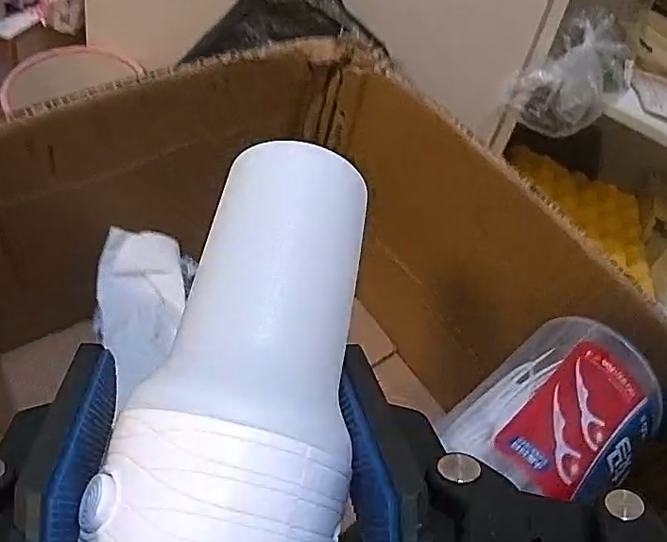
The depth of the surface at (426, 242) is 299 mm.
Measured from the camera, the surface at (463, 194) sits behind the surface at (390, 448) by 174 mm.
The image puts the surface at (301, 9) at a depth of 633 mm.
